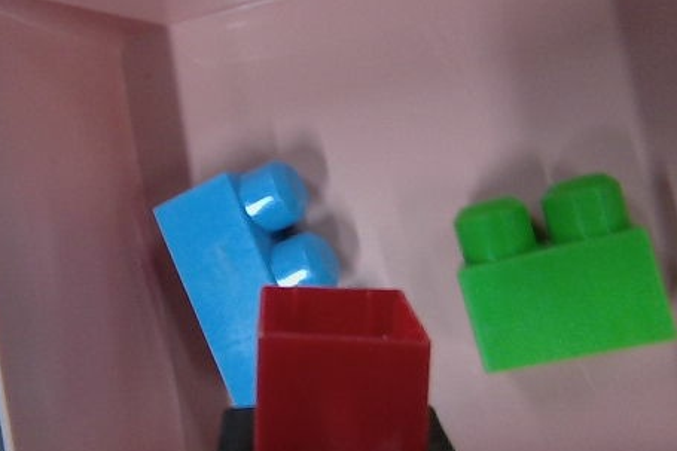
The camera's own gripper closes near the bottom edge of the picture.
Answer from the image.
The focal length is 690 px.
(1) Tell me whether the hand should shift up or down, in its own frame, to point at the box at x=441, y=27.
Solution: up
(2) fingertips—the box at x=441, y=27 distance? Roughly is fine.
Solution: about 7 inches
